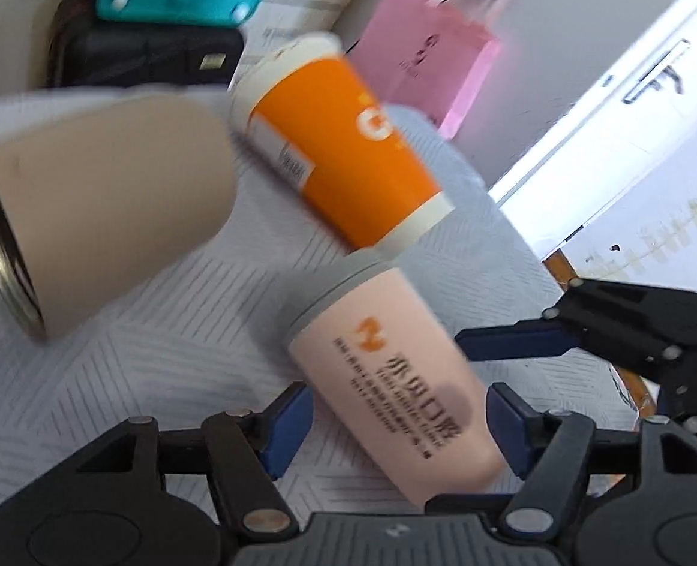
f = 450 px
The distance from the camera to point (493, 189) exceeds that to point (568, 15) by 23.3 cm.
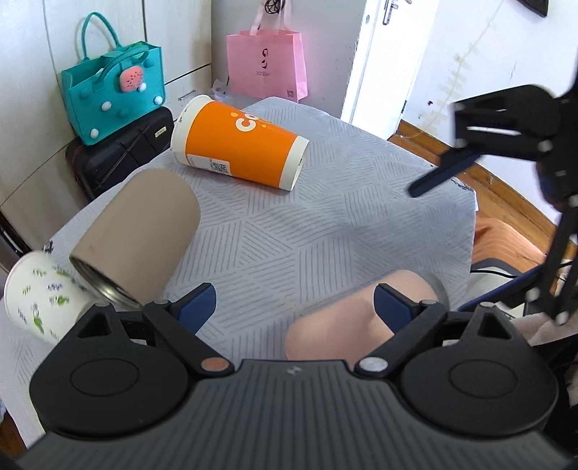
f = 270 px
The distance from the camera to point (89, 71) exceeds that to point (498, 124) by 36.5 cm.
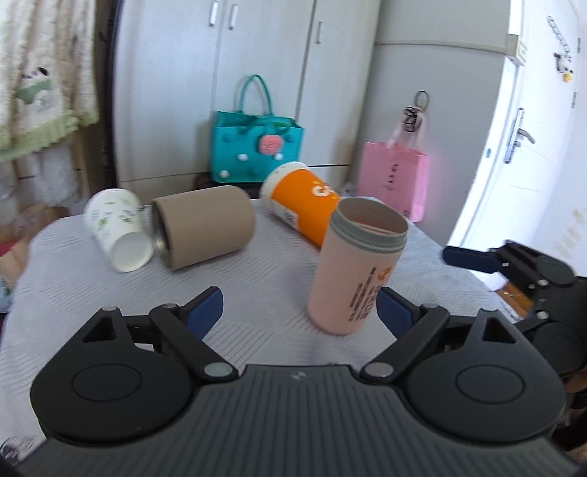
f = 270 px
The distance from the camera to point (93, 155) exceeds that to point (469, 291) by 53.0 cm.
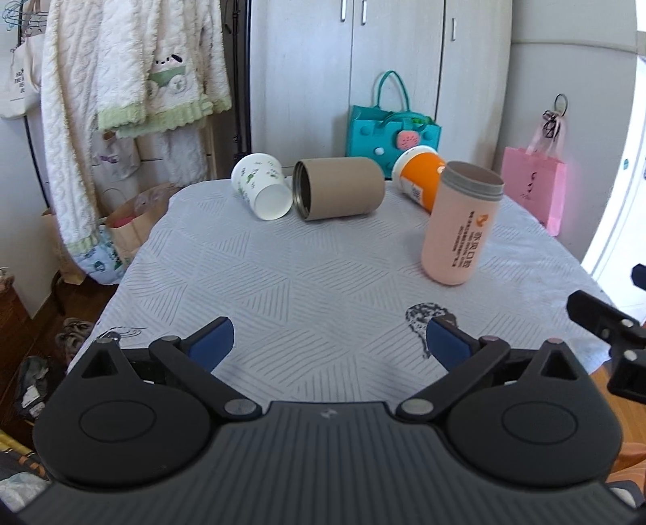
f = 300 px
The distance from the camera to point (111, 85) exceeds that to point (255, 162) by 6.4 cm.
